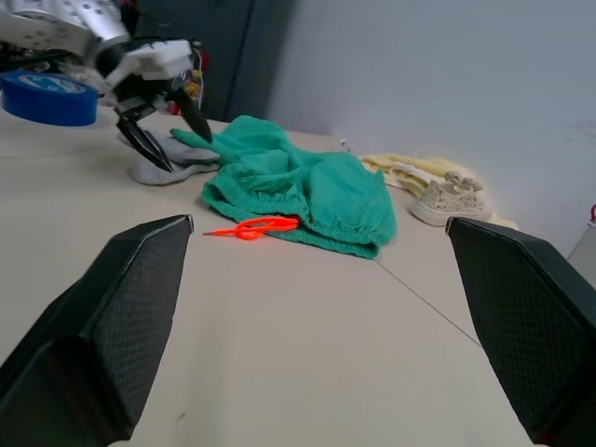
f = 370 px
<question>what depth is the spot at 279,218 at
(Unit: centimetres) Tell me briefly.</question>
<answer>Approximately 42.4 centimetres.</answer>
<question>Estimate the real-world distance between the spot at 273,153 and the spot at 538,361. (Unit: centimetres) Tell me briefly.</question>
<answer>Around 45.1 centimetres, point to point.</answer>
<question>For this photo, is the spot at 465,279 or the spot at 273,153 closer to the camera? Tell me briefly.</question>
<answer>The spot at 465,279, by the look of it.</answer>
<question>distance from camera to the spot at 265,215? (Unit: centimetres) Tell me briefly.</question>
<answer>About 43.9 centimetres.</answer>
